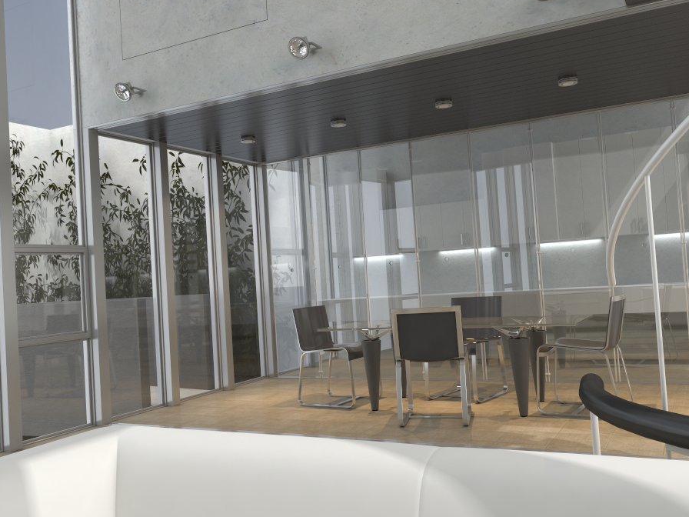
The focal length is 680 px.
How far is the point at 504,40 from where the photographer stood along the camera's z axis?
4.49 metres

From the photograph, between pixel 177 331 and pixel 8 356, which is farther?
pixel 177 331

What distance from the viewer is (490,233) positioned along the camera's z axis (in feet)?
23.8

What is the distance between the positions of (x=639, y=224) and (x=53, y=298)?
5.43 m

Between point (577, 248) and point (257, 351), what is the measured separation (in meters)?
3.98

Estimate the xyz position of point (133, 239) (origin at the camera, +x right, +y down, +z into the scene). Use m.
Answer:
(-2.09, -0.19, 6.73)

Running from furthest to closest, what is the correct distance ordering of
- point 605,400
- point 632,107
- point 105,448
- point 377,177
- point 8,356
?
point 377,177
point 632,107
point 8,356
point 605,400
point 105,448

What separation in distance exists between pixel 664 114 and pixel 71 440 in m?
6.08

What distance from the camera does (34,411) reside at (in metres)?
5.64

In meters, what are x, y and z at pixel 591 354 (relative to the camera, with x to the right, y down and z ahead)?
(2.46, 0.95, 6.78)

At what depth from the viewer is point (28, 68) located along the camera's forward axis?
5.79m

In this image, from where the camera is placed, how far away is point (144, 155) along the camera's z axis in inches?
274

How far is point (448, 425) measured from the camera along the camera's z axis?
5.30m

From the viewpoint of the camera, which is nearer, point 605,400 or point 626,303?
point 605,400

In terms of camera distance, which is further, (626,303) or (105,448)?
(626,303)

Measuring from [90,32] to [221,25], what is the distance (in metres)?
1.49

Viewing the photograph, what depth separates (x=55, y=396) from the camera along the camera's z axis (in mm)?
5822

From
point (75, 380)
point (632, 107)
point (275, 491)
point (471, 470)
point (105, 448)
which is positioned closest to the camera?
point (471, 470)

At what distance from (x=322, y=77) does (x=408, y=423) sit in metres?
2.77

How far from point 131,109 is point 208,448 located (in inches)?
178

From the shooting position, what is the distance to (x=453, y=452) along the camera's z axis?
1.79 meters

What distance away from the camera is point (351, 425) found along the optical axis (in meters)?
5.51

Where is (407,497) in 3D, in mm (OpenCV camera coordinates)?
(158, 600, 1720)
